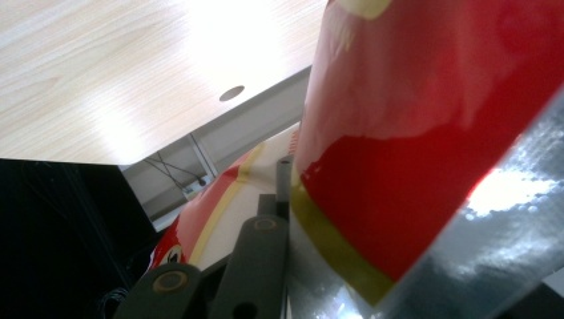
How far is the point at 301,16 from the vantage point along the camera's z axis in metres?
0.371

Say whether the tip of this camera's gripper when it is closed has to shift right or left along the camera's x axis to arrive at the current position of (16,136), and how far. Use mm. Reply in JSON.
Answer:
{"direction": "left", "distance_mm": 271}

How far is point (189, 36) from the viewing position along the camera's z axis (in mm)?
283

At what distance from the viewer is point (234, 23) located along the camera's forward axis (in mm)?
304

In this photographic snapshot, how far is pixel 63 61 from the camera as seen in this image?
0.226m

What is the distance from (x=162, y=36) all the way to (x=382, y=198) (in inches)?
10.48

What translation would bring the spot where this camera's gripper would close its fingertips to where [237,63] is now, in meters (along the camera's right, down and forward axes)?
(-0.070, -0.140, 0.287)

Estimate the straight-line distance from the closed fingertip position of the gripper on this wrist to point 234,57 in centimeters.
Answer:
31.0

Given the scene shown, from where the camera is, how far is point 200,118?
54.6cm

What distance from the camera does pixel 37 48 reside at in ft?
0.662

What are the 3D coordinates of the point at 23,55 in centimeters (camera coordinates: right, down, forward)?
(-18.0, -7.3, 20.1)

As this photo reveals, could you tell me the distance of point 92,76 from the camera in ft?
0.857

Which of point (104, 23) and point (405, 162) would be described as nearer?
point (405, 162)

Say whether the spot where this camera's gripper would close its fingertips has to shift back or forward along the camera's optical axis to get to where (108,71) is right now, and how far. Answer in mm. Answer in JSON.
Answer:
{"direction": "forward", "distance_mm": 155}

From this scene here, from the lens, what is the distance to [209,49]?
0.328m

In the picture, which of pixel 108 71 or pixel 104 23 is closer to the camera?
pixel 104 23

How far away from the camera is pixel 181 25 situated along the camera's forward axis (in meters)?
0.263

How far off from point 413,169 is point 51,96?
1.020 ft

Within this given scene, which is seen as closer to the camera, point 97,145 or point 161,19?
point 161,19

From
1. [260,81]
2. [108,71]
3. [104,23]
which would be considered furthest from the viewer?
[260,81]

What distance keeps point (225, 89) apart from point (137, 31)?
23.5 centimetres

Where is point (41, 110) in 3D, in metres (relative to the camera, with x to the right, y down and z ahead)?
(-0.224, -0.045, 0.268)

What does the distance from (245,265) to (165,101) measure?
0.375 meters

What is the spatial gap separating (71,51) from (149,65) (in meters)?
0.079

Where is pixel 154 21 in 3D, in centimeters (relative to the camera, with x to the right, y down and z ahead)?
(-10.5, -11.5, 23.9)

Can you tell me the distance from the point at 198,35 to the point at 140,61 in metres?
0.063

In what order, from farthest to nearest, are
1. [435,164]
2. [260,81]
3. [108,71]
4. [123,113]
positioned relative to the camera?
[260,81], [123,113], [108,71], [435,164]
